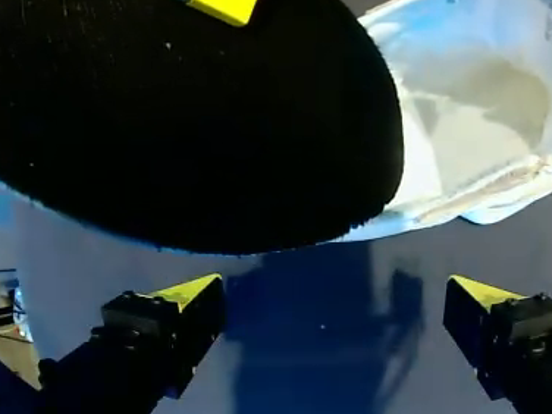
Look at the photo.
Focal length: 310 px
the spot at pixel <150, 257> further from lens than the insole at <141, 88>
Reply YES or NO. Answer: YES
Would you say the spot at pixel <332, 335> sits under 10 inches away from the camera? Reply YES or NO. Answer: YES
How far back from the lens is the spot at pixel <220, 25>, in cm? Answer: Around 5.5 centimeters.
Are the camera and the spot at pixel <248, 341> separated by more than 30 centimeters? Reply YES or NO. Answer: NO
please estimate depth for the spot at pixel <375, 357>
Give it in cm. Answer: Around 18.6 centimeters.
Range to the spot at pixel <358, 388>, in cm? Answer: The spot at pixel <358, 388> sits about 18.6 centimeters away.
